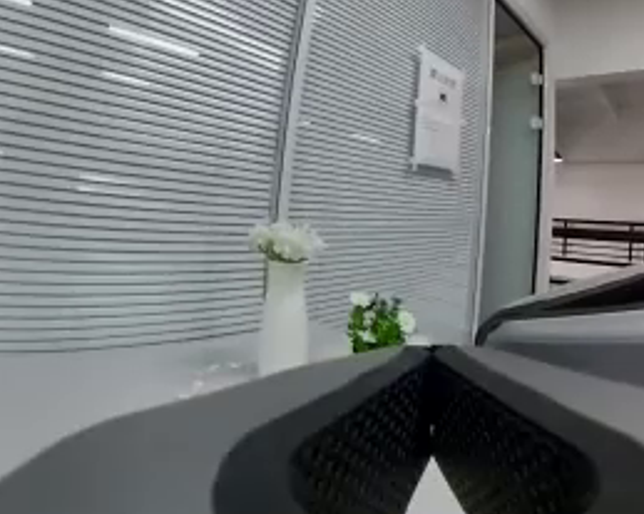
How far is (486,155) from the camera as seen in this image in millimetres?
1696

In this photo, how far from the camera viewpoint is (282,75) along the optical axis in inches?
38.09

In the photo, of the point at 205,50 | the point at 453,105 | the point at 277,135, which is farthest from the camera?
the point at 453,105

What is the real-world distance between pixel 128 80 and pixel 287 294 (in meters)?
0.563

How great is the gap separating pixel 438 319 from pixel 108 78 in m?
1.456

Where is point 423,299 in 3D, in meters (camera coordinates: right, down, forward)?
(0.406, 0.183, 1.525)

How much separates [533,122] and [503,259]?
3.370 feet

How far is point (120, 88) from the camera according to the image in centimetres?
74.3

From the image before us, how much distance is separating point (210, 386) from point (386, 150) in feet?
3.027

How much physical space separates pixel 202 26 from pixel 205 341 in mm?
752

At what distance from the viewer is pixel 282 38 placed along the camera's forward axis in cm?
93.9

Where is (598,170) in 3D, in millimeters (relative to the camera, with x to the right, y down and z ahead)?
(3177, -882, 3501)

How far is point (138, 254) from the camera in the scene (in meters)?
0.849

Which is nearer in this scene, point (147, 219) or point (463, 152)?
point (147, 219)

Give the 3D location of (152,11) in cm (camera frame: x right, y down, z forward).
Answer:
(-41.5, -51.9, 73.0)

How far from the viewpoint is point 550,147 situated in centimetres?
223.7

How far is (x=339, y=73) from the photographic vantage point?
1.080 meters

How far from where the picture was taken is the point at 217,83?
0.868m

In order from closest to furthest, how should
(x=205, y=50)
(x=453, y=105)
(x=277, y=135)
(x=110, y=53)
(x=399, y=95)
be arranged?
(x=110, y=53), (x=205, y=50), (x=277, y=135), (x=399, y=95), (x=453, y=105)

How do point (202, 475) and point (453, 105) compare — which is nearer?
point (202, 475)

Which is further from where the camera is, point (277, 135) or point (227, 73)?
point (277, 135)

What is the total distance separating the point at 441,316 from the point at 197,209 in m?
1.143

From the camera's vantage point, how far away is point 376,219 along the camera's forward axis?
1290 mm
